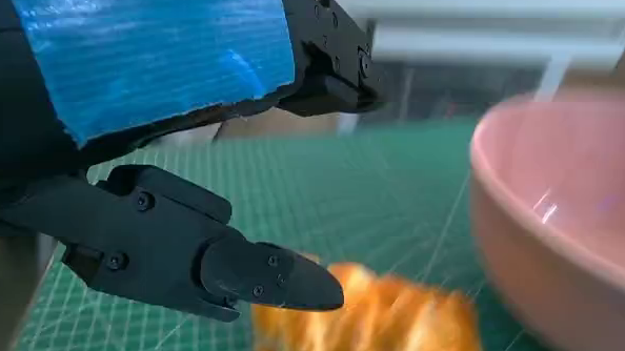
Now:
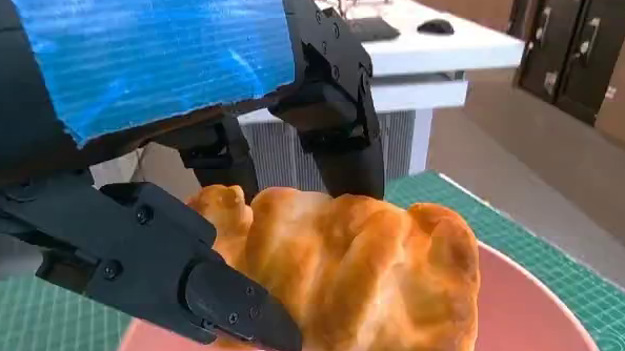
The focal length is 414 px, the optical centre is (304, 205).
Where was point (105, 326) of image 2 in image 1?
[338, 185]
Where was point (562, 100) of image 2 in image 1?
out of view
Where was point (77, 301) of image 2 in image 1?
[304, 163]
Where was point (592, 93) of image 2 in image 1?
out of view
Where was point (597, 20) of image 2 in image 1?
out of view
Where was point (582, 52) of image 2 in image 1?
out of view
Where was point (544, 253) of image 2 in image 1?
out of view
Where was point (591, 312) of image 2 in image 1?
out of view
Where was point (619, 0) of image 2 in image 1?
out of view
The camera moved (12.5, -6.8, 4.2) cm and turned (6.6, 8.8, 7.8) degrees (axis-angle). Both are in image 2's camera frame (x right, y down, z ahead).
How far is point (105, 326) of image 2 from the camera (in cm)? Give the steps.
Match in image 1: (338, 185)
Lens distortion: small
Without the rotation = (338, 185) rotated by (-6.6, -8.8, -7.8) degrees = (275, 233)
Shift in x = 275 - 105 = 170 px
Pixels from centre = 275 - 304 = -29 px
Depth = (focal length * move right - pixels from centre * move ahead) / shift = (414 * 12.5 - (-29) * 4.2) / 170 = (5175 - (-121.8)) / 170 = 5296.8 / 170 = 31.2 cm
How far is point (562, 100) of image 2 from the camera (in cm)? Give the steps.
Match in image 1: out of view, so can't triangulate
Depth by eye: about 225.8 cm
